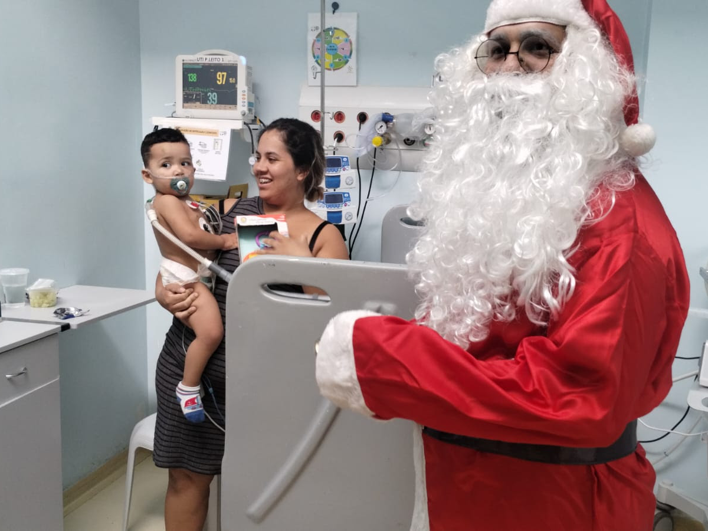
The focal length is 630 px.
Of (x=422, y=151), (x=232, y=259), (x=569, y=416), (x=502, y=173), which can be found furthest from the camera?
(x=422, y=151)

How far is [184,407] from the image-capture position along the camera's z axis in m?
1.83

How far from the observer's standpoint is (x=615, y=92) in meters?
1.04

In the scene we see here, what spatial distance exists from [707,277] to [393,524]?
154 centimetres

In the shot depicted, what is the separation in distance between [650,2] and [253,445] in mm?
2368

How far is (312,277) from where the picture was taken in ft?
4.17

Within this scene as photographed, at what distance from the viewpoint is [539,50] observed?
1.15m

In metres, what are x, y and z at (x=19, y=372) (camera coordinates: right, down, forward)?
(-0.99, 0.32, 1.96)

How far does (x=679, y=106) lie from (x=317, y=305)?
1.90 metres

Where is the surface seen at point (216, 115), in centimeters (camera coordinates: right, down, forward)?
(-60, -66, 283)

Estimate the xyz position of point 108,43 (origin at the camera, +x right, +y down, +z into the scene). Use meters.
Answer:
(-1.10, -1.00, 2.94)

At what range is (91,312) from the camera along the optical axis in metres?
2.28

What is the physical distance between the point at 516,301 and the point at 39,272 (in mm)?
2196

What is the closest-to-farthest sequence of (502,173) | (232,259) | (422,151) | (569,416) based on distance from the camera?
(569,416) → (502,173) → (232,259) → (422,151)

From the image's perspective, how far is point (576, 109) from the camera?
103 centimetres

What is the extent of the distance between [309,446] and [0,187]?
1704 millimetres

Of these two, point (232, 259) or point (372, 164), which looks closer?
point (232, 259)

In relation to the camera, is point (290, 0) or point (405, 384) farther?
point (290, 0)

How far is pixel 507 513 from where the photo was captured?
3.54ft

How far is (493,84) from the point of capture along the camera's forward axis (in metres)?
1.12

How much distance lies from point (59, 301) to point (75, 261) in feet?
1.28

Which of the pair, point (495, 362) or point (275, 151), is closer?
point (495, 362)

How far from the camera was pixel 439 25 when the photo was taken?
283 cm
